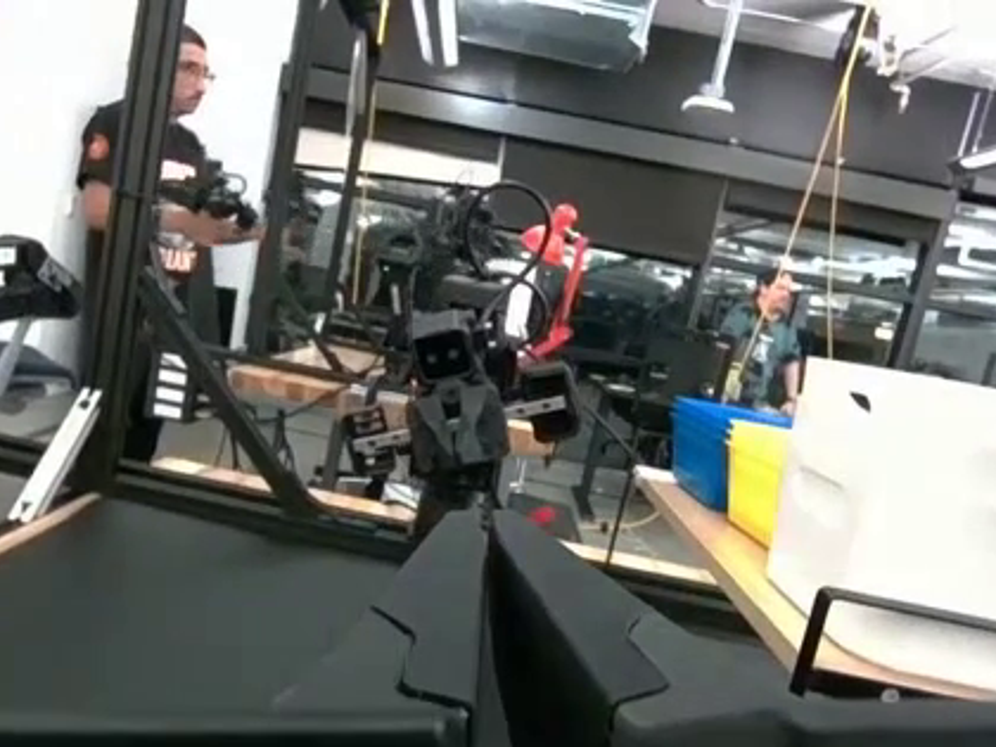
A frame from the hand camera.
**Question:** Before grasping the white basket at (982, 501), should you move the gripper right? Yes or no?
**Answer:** Yes

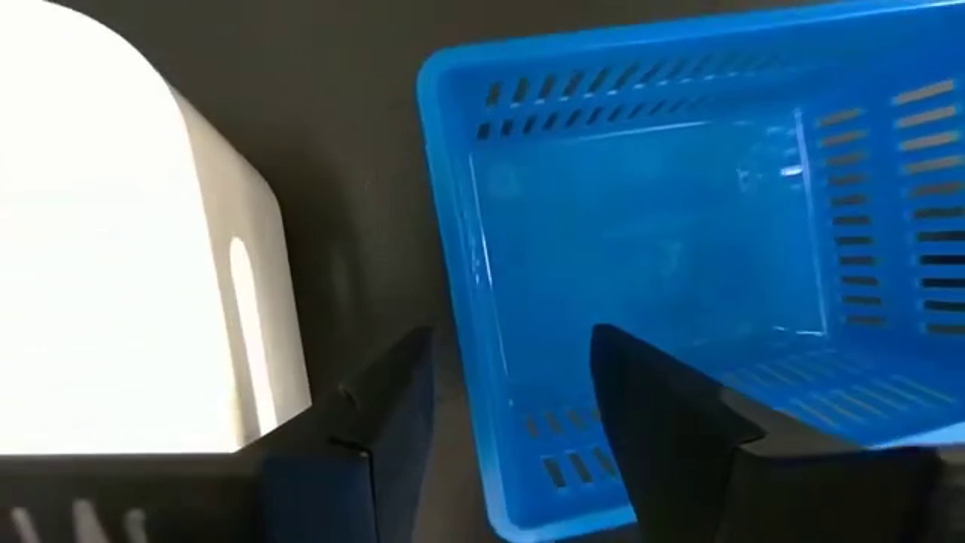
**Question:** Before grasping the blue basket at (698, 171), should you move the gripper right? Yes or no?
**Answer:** Yes

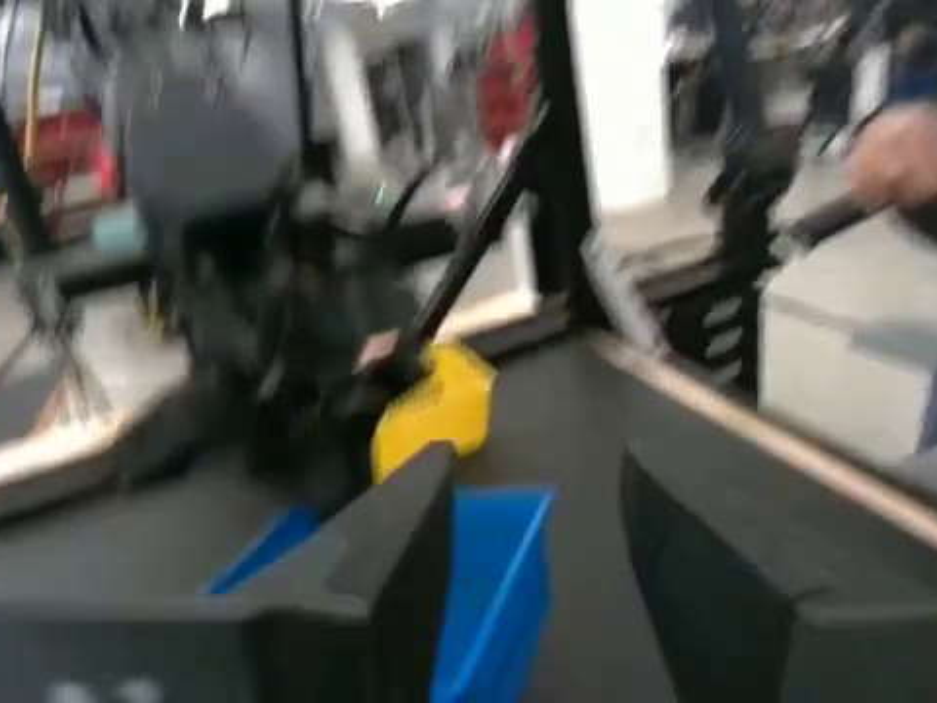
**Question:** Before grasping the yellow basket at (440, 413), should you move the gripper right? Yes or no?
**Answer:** No

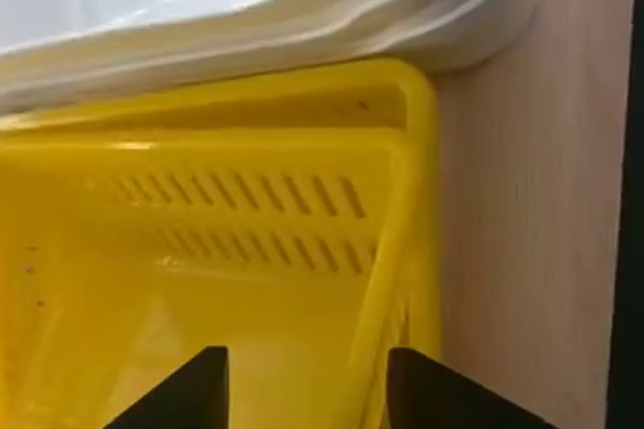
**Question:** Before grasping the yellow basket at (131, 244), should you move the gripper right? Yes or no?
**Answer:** No

